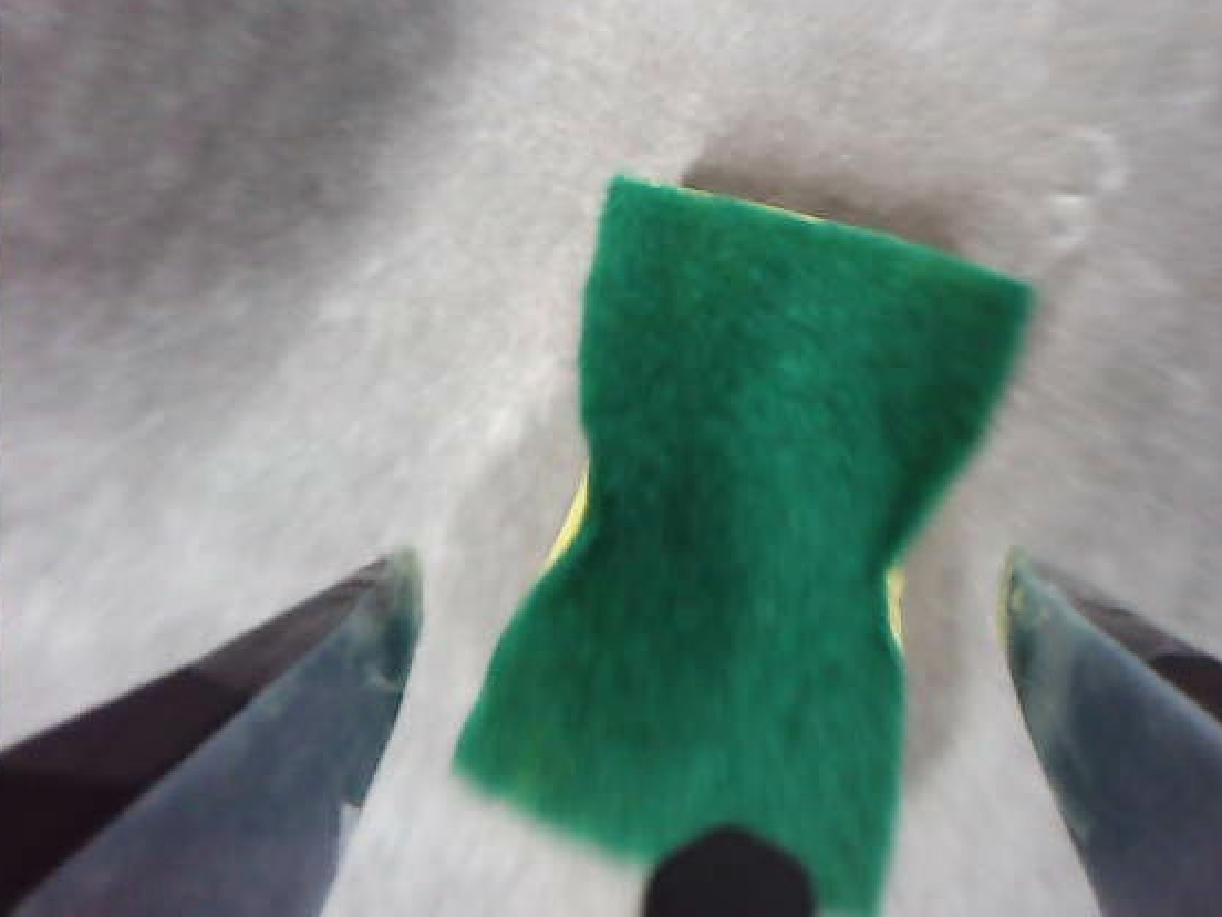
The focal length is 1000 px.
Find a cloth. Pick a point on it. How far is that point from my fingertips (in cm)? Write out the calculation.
Where the fingertips would meet: pixel (711, 575), depth ≈ 13.4 cm
Cloth: pixel (753, 541), depth ≈ 14.9 cm
Forward = object depth − fingertip depth = 14.9 − 13.4 = 1.5 cm
Right of the fingertips ≈ 0.6 cm
Down from the fingertips ≈ -0.2 cm
Total distance = √(forward² + right² + down²) = √(1.5² + 0.6² + (-0.2)²) = 1.6 cm
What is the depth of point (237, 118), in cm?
19.2
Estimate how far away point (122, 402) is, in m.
0.193
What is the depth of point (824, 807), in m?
0.147
